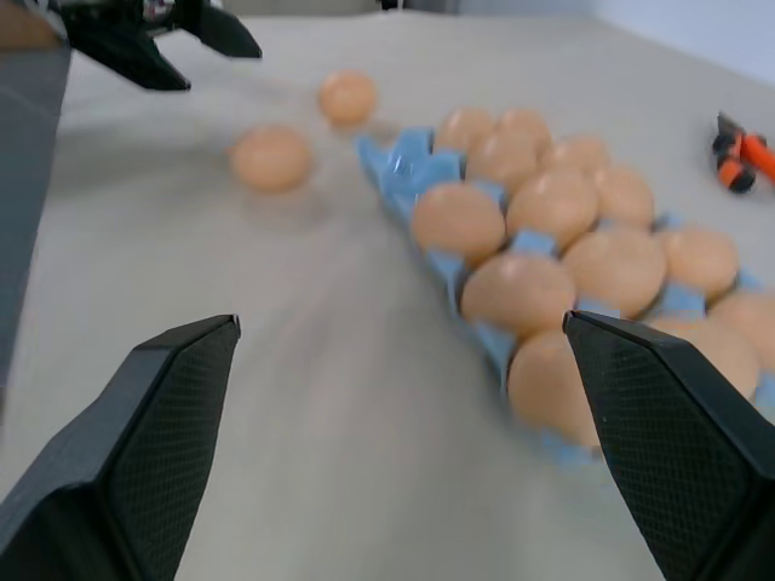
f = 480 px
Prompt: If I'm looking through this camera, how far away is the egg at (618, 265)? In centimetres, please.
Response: 20.5 cm

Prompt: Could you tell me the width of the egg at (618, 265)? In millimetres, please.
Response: 39 mm

